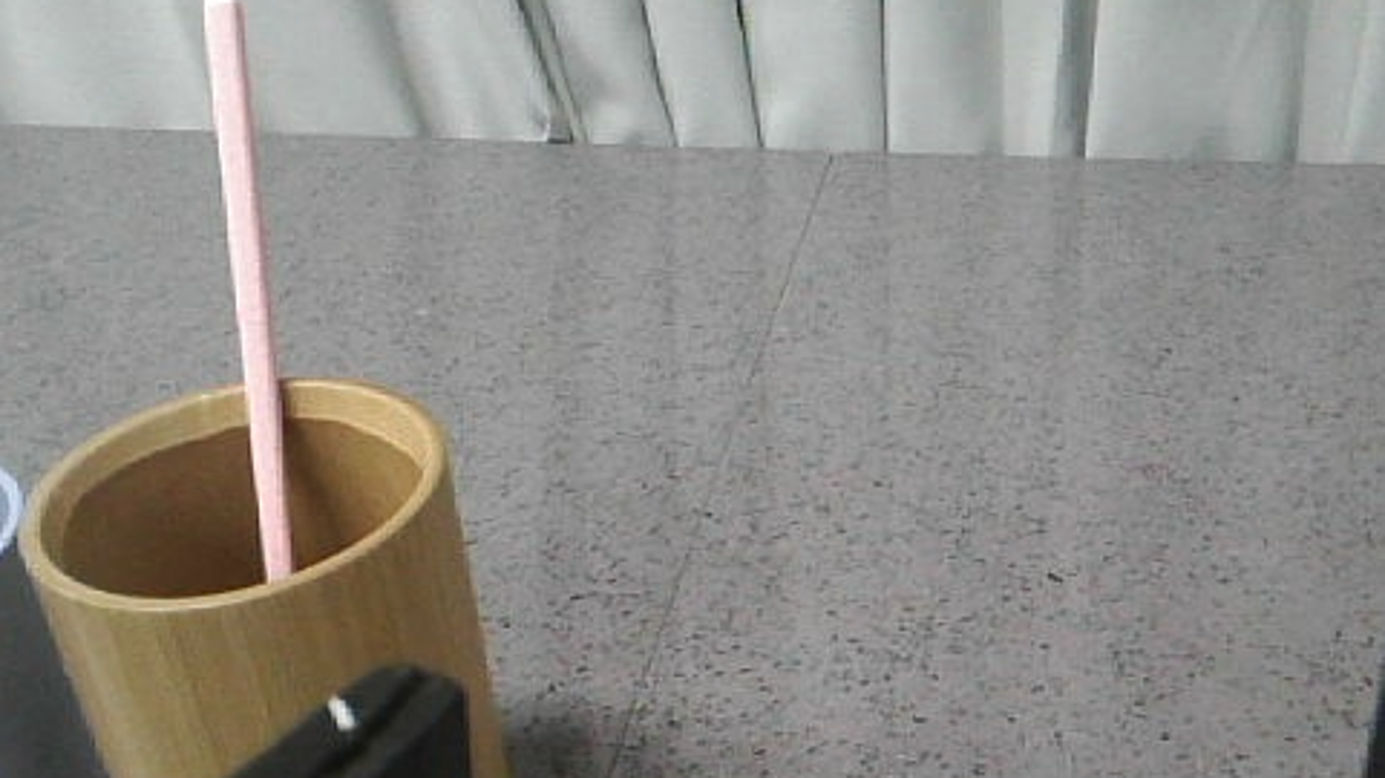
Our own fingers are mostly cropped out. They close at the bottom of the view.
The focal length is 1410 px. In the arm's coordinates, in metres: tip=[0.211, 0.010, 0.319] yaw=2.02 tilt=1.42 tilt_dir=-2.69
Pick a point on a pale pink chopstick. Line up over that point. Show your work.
Pale pink chopstick: at (223, 18)
Spot straight below the gripper: below the image
Gap right in the image ≈ -0.152 m
Gap up in the image ≈ 0.231 m
Image right, in the arm's axes = (cos(yaw), sin(yaw)) = (cos(2.02), sin(2.02)) = (-0.434, 0.901)
Image up, in the arm's axes = (-sin(yaw), cos(yaw)) = (-0.901, -0.434)
Move = gap right · image right + gap up · image up = -0.152 · (-0.434, 0.901) + 0.231 · (-0.901, -0.434) = (-0.142, -0.237) m
Goal = tip + move = (0.211, 0.010) + (-0.142, -0.237) = (0.069, -0.227) m
Length of the move = √((-0.142)² + (-0.237)²) = 0.276 m
Lined up to begin with (within 0.02 m)? 0.276 ≥ 0.02, so no
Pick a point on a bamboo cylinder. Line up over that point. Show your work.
Bamboo cylinder: at (191, 658)
Spot straight below the gripper: below the image
Gap right in the image ≈ -0.139 m
Gap up in the image ≈ 0.121 m
Image right, in the arm's axes = (cos(yaw), sin(yaw)) = (cos(2.02), sin(2.02)) = (-0.434, 0.901)
Image up, in the arm's axes = (-sin(yaw), cos(yaw)) = (-0.901, -0.434)
Move = gap right · image right + gap up · image up = -0.139 · (-0.434, 0.901) + 0.121 · (-0.901, -0.434) = (-0.049, -0.178) m
Goal = tip + move = (0.211, 0.010) + (-0.049, -0.178) = (0.162, -0.168) m
Length of the move = √((-0.049)² + (-0.178)²) = 0.185 m
Lined up to begin with (within 0.02 m)? 0.185 ≥ 0.02, so no
